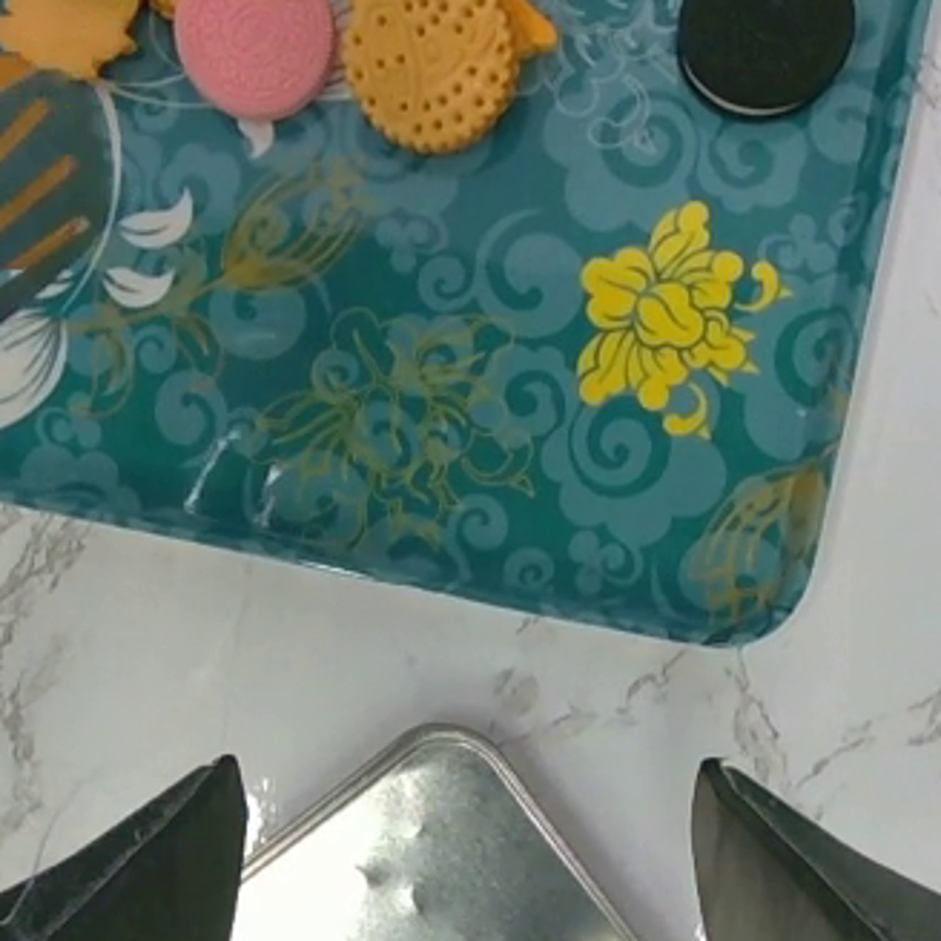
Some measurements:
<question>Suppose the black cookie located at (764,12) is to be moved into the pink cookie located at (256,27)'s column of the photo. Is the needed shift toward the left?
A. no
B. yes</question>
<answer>B. yes</answer>
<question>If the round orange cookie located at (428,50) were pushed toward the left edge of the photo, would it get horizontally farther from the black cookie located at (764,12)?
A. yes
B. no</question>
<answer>A. yes</answer>
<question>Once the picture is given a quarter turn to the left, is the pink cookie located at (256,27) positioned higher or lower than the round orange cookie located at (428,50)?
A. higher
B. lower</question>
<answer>B. lower</answer>
